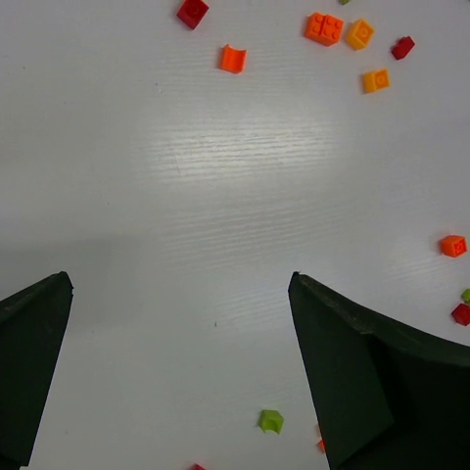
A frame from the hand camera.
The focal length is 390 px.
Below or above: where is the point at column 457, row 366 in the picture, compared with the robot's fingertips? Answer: below
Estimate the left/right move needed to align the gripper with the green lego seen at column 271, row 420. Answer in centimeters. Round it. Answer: 8 cm to the right
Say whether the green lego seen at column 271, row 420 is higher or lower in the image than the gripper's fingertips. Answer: lower
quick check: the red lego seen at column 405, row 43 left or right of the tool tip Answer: right
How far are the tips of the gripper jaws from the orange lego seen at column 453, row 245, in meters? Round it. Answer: 0.33 m
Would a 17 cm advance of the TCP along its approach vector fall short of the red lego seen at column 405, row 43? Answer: yes
